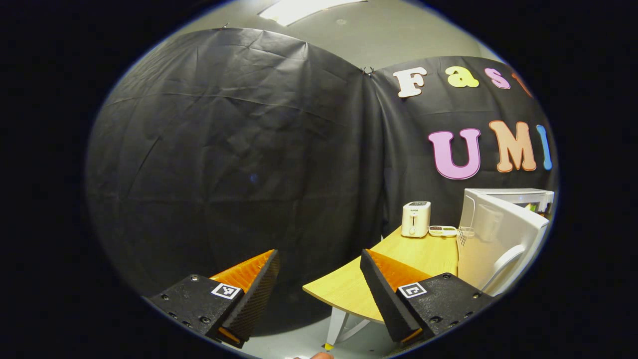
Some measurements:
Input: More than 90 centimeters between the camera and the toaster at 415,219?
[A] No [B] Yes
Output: [A] No
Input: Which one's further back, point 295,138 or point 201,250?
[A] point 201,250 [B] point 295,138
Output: [B] point 295,138
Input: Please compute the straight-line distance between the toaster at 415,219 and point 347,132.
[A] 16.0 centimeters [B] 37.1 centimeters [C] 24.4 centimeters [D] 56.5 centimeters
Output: [D] 56.5 centimeters
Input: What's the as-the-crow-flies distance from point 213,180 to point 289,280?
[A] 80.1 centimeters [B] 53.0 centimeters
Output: [B] 53.0 centimeters
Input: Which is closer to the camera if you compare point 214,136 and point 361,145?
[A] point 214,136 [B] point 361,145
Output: [A] point 214,136
